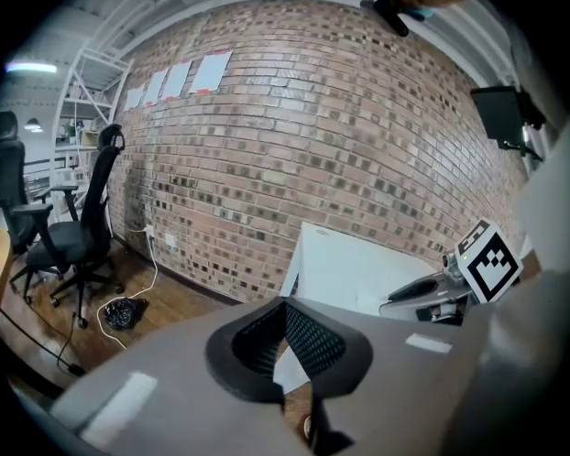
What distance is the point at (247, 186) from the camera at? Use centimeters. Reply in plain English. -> From the lens, the point at (247, 186) is about 65.2 cm away.
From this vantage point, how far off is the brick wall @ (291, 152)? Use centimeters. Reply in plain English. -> Seen from the camera, the brick wall @ (291, 152) lies at a depth of 58.5 cm.
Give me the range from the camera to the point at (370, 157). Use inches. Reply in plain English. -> Along the camera's viewing axis, the point at (370, 157) is 21.5 in out.
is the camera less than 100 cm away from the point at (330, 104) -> Yes
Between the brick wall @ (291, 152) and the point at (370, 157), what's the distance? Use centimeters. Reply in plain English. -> The estimated distance from the point at (370, 157) to the brick wall @ (291, 152) is 37.0 cm.
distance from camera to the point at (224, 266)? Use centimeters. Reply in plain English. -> In this image, the depth of the point at (224, 266) is roughly 81.1 cm.
